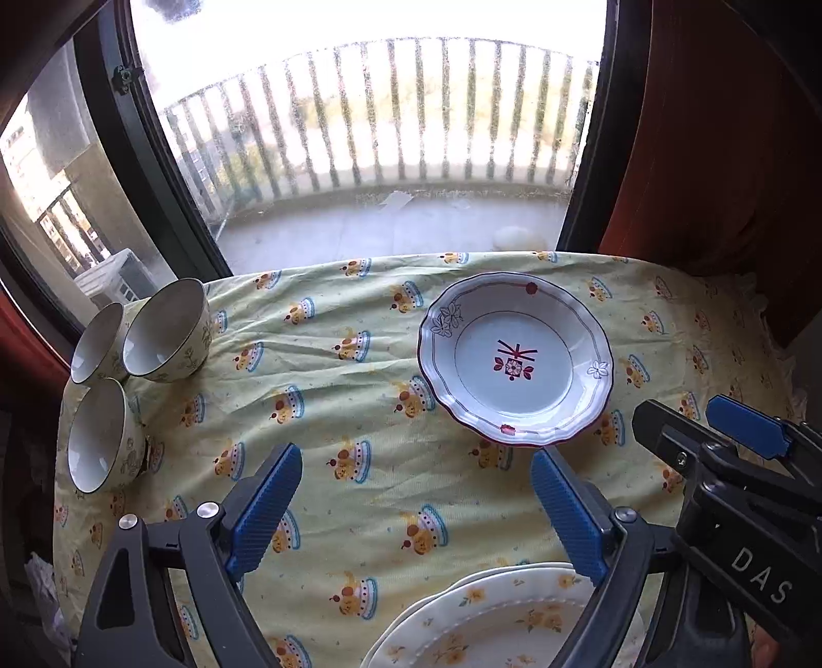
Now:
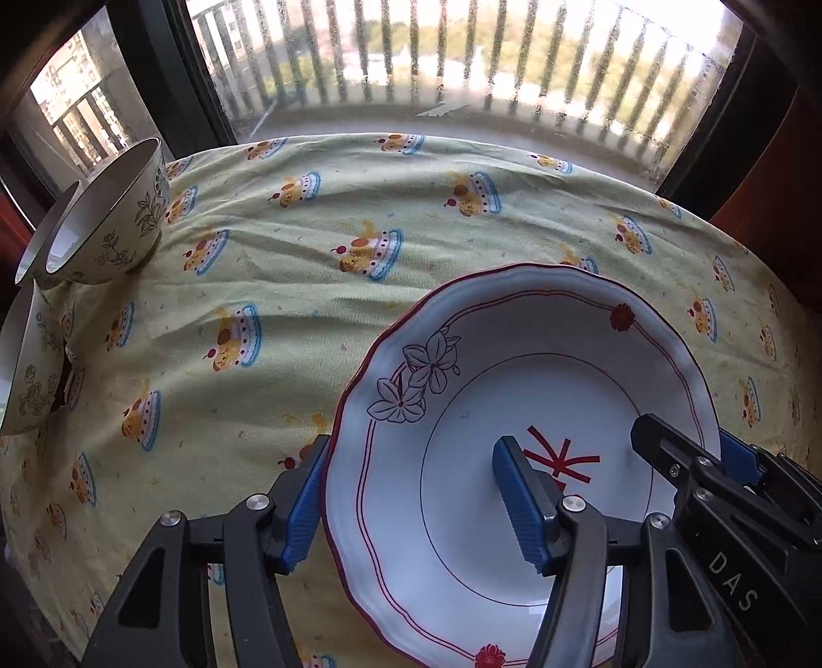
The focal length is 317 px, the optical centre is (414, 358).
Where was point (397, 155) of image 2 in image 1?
[356, 278]
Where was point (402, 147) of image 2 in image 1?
[358, 271]
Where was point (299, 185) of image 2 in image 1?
[301, 308]
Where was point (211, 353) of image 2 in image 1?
[273, 415]
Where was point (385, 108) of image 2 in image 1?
[333, 195]
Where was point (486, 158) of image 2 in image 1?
[411, 268]
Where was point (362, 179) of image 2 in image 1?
[339, 300]
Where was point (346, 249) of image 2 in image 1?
[340, 347]
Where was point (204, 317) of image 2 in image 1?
[263, 396]
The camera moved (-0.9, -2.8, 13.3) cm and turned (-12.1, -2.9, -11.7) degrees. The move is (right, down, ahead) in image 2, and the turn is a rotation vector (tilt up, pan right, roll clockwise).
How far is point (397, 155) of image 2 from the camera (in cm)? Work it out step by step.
Same point in image 1: (356, 278)
Lens distortion: too large to triangulate
Depth ≈ 19.3 cm
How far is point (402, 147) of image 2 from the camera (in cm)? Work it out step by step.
Same point in image 1: (358, 271)
Lens distortion: too large to triangulate
Depth ≈ 19.6 cm
